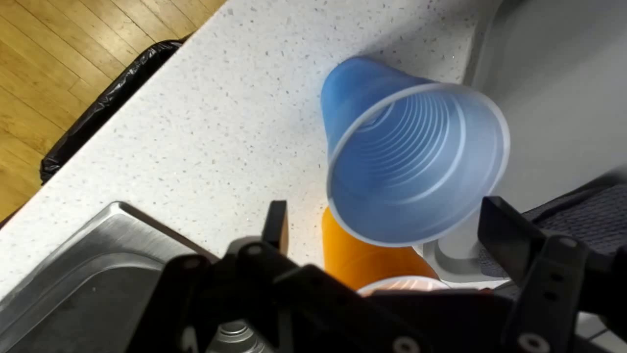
Question: What's the distance from my viewpoint to the orange cup @ (362, 257), in centimetres?
Answer: 23.8 centimetres

Question: What's the distance from my viewpoint to the steel sink @ (137, 238), in centimetres?
Answer: 30.8 centimetres

Question: What's the distance from my viewpoint to point (422, 302), in centimetres?
Answer: 9.1 centimetres

Question: What's the distance from my viewpoint to the blue cup @ (421, 162), in centimetres?
Answer: 23.1 centimetres

Question: What's the distance from my viewpoint to point (177, 31), in centimetres?
Answer: 103.8 centimetres

Question: What's the distance from my viewpoint to point (508, 37), in centimetres?
Answer: 26.5 centimetres

